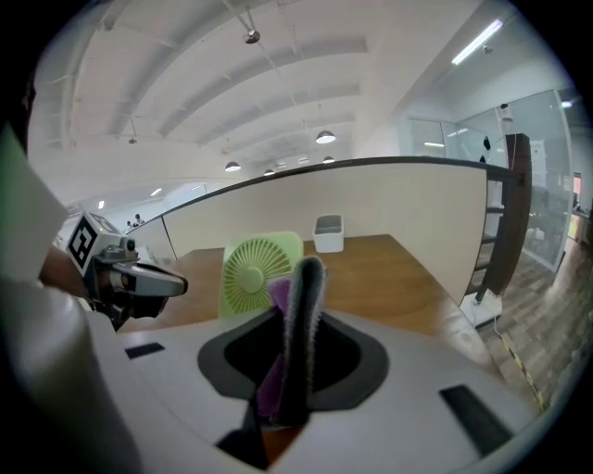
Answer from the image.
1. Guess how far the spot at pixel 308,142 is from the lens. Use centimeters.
480
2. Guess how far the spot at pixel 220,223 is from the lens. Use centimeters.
62
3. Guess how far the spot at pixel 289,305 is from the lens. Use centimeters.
9
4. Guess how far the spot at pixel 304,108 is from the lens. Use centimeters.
316
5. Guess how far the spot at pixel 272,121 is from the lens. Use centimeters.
352
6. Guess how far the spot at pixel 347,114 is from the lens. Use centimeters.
344
